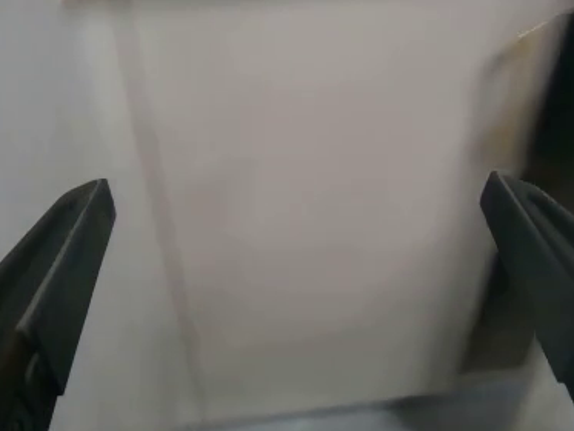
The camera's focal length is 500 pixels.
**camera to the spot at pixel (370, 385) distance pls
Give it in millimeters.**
Approximately 728 millimeters.

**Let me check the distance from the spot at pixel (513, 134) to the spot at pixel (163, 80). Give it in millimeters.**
Straight line: 311 millimeters.

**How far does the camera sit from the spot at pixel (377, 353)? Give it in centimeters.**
Roughly 67.0 centimeters from the viewpoint.

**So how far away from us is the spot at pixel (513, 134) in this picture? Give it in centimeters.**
Approximately 46.3 centimeters.

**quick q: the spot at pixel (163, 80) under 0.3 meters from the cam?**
No

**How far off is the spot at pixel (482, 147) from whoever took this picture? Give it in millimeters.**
About 465 millimeters from the camera.

